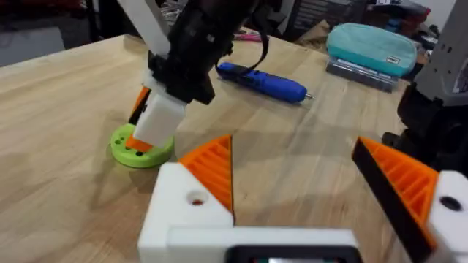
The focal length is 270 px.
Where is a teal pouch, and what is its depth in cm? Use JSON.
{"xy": [361, 44], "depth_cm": 75.8}
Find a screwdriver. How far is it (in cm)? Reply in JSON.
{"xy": [275, 86], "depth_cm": 57.0}
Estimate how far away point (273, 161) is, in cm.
42.6
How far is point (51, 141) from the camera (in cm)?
38.0
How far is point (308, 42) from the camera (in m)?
1.547
